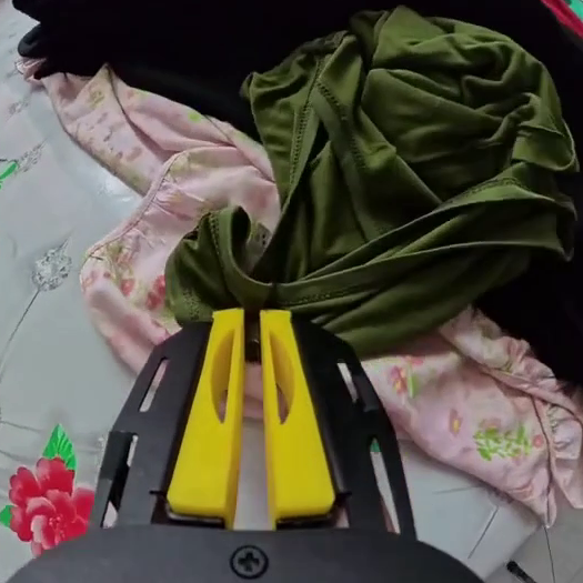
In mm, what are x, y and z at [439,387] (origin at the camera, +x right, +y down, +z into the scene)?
(82, 50, 158)

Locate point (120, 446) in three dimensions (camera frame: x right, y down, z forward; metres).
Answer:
(-0.041, 0.038, 0.062)

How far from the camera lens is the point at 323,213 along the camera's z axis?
0.16 metres

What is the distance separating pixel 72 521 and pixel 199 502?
0.513 ft

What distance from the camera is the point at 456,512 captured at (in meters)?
0.15

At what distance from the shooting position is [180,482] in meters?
0.06

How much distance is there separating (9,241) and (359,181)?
10.07 inches

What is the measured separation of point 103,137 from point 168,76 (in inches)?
2.95

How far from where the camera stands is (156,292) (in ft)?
0.55

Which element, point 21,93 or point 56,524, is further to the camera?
point 21,93

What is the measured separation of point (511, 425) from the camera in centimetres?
15.8

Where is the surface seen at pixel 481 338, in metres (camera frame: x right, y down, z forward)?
(0.109, 0.024, 0.162)

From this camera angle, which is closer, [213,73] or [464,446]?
[464,446]

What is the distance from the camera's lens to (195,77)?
21.2cm

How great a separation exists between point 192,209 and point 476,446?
22.1 cm

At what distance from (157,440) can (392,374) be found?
4.85 inches

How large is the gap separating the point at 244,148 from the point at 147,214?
77 millimetres

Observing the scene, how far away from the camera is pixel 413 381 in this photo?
15.5cm

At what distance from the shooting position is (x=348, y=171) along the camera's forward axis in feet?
0.54

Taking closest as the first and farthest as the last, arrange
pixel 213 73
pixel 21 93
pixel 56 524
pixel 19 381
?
1. pixel 56 524
2. pixel 19 381
3. pixel 213 73
4. pixel 21 93

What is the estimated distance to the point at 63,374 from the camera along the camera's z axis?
15.2 centimetres

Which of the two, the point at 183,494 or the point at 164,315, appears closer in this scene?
the point at 183,494

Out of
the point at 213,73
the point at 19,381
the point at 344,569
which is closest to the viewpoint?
the point at 344,569
